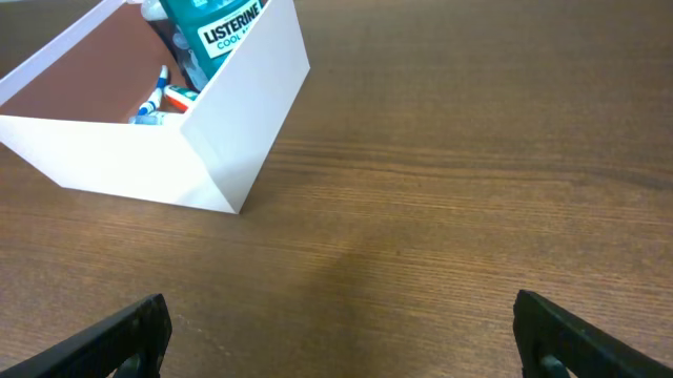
| the point at (301,324) range from camera | 205 mm |
| the point at (414,114) range from camera | 299 mm |
| the point at (18,86) range from camera | 277 mm |
| the point at (324,245) range from camera | 235 mm |
